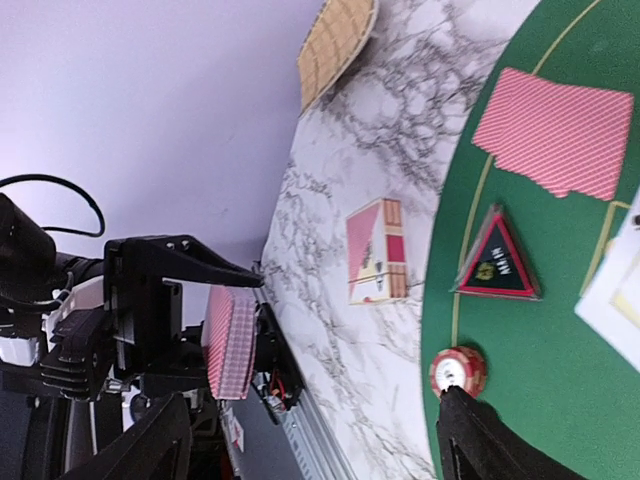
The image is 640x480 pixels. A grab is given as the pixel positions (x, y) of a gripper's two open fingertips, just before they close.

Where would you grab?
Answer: [[421, 378], [509, 362]]

